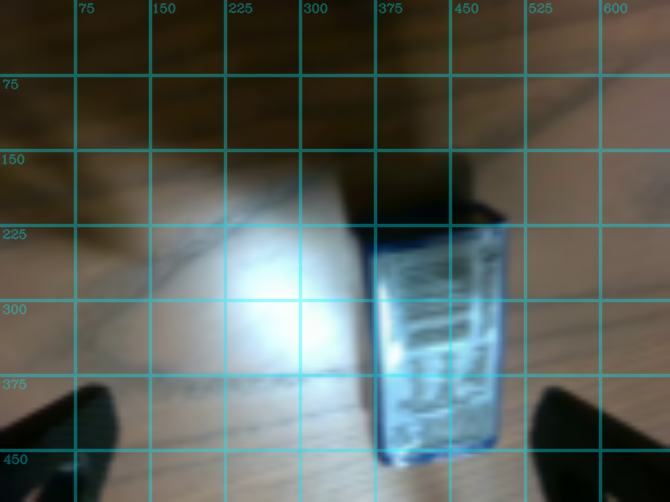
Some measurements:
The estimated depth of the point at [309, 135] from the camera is 120 millimeters.
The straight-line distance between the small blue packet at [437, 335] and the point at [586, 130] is 73 millimeters.
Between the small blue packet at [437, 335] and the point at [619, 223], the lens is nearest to the small blue packet at [437, 335].
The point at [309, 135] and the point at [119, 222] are 56 millimeters apart.
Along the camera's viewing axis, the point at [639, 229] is 147 millimeters out.
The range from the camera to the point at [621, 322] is 161 millimeters.
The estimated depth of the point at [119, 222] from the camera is 120 millimeters.
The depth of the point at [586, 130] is 131 millimeters.
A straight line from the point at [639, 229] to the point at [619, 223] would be 8 millimeters long.
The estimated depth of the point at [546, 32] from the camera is 119 millimeters.
